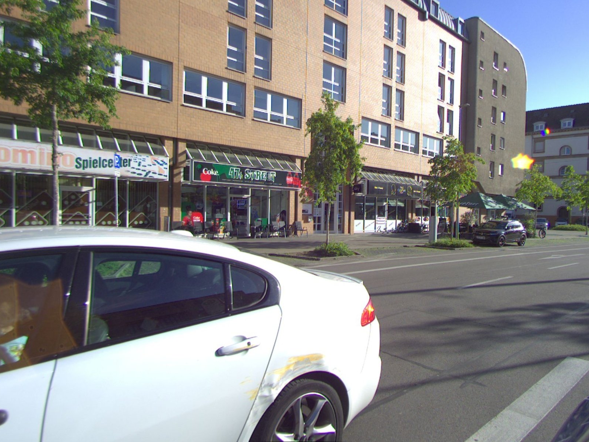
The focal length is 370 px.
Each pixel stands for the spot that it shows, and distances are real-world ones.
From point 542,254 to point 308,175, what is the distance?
36.3 feet

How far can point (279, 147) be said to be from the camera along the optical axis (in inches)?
815

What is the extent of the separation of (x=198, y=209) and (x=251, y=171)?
4.35 meters

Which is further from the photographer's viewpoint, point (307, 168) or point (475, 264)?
point (307, 168)

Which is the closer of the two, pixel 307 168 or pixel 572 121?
pixel 307 168

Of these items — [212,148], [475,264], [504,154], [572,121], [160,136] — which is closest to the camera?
[475,264]

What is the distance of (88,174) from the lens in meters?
14.5

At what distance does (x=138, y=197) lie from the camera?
63.5 feet

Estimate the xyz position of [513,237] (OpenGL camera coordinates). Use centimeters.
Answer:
(1366, -96, -2251)

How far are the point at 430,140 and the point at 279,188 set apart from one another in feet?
55.7

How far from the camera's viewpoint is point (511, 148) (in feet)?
130

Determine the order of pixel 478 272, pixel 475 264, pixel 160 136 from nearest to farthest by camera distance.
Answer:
pixel 478 272 < pixel 475 264 < pixel 160 136

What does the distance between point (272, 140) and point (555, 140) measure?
58482mm

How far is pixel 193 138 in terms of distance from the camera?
1747 cm

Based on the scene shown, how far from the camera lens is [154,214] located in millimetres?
17475

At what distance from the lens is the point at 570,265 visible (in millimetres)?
12379

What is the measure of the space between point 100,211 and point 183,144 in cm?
671

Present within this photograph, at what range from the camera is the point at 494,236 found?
2180cm

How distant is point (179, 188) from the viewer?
66.0ft

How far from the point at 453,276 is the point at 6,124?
59.0 ft

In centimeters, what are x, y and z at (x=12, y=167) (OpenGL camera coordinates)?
(-986, 181, -1299)

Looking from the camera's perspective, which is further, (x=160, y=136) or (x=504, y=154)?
(x=504, y=154)

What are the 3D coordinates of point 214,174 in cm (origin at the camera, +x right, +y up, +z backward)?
(-388, 217, -1768)
